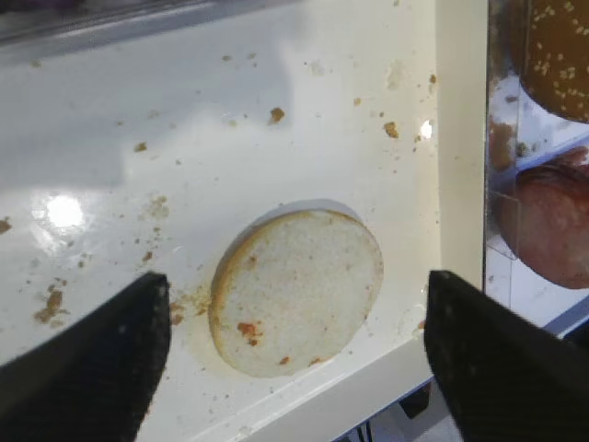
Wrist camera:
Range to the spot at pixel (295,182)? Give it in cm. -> 21.1 centimetres
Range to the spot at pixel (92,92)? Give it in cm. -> 15.8 centimetres
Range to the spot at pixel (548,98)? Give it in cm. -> 21.9 centimetres
